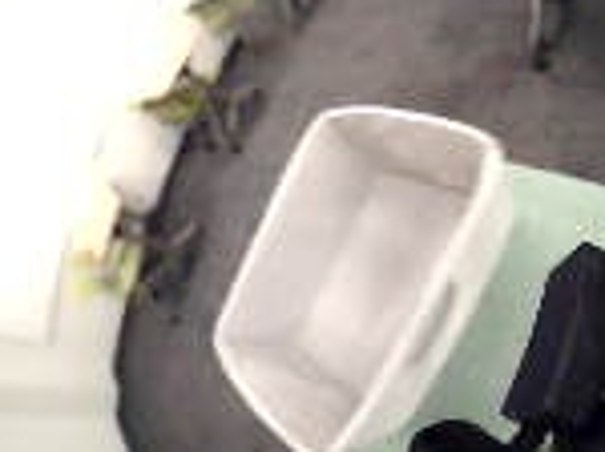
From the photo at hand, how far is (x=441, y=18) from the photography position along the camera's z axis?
54.76 inches

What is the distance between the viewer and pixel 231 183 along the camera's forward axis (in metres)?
2.056

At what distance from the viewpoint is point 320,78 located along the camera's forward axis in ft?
5.962

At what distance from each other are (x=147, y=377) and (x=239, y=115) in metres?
2.181

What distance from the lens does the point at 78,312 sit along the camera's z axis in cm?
247.3

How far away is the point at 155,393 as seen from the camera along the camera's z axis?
2.062 meters

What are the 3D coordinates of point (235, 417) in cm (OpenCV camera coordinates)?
(-37.0, 105.2, 152.5)

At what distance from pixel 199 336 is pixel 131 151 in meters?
1.710

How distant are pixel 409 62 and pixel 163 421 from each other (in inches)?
110.21

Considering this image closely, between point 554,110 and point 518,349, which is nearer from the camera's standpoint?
point 518,349

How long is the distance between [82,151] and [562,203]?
9.591 ft

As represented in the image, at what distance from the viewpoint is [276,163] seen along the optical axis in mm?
1833

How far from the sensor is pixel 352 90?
1.626 metres

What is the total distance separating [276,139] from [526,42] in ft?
4.759

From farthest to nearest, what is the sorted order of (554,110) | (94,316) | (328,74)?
(94,316)
(328,74)
(554,110)

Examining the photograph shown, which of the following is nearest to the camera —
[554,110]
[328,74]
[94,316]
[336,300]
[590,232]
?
[590,232]

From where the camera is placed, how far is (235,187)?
6.620 ft

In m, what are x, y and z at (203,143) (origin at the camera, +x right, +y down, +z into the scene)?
(-0.790, -0.664, 2.400)

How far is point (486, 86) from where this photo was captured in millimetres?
1150

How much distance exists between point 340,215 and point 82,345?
3250 mm

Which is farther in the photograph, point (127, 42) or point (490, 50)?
point (127, 42)

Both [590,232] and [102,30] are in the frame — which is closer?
[590,232]

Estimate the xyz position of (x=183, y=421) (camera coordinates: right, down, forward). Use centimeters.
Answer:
(-80.0, 130.3, 178.8)
